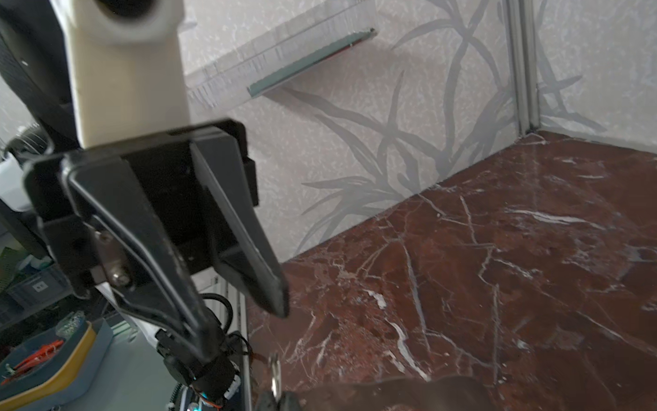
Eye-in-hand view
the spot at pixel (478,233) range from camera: 57.2 centimetres.
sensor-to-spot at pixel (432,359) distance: 41.5 centimetres.
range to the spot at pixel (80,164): 10.7 centimetres.
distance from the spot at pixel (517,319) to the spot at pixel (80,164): 47.6 centimetres.
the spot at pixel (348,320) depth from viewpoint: 51.0 centimetres.
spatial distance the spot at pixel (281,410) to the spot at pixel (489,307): 44.1 centimetres.
